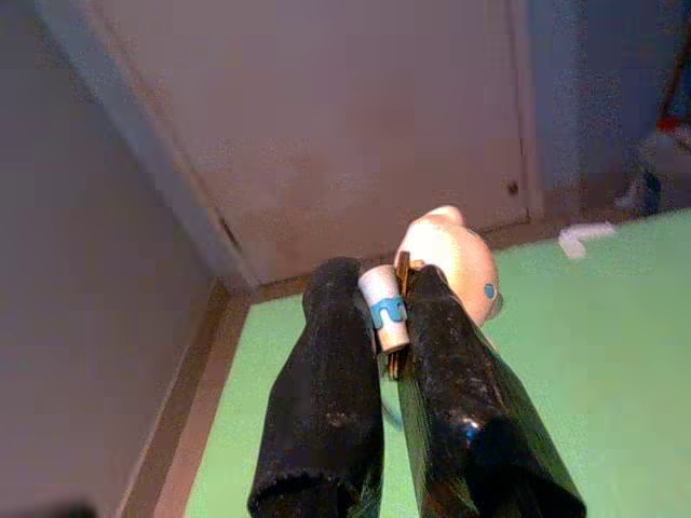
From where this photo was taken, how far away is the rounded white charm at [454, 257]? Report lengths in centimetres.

10.1

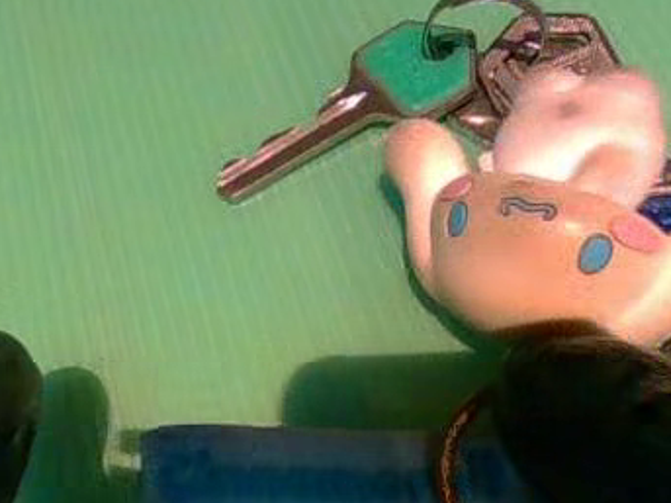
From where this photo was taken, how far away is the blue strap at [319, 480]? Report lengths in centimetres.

10.1

